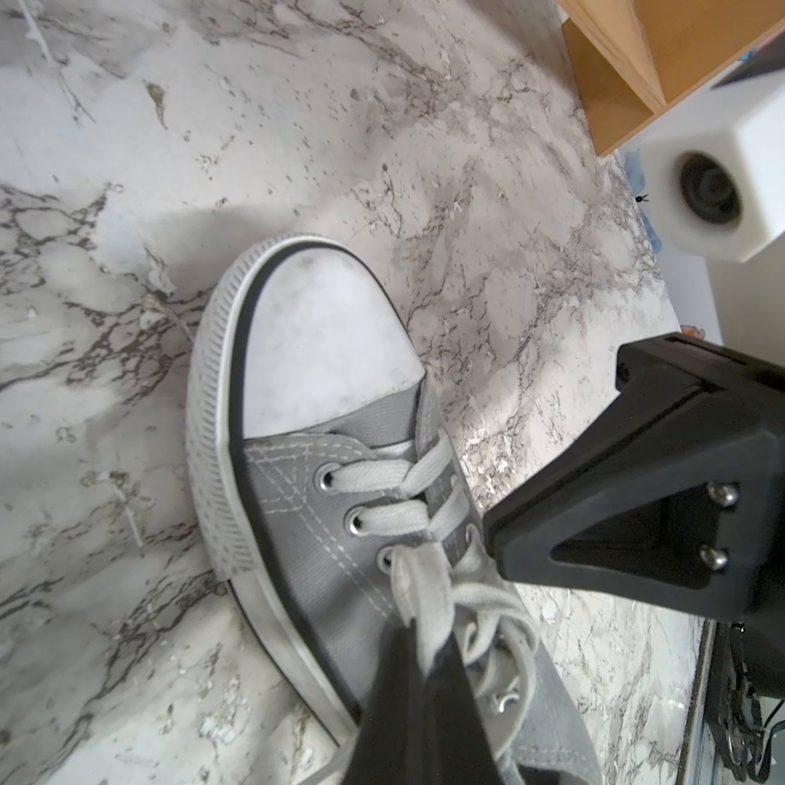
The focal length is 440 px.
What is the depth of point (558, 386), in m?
0.314
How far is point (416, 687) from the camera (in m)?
0.076
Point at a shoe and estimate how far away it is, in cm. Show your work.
Pixel: (338, 516)
Edge pixels: (236, 600), (469, 495)
Span in pixels = sqrt((469 - 236)^2 + (600 - 495)^2) = 256 px
Physical span ≈ 7.5 cm
Distance from the camera = focal length * physical span / span in pixels = 440 * 7.5 / 256 = 12.9 cm
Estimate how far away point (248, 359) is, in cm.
12.0
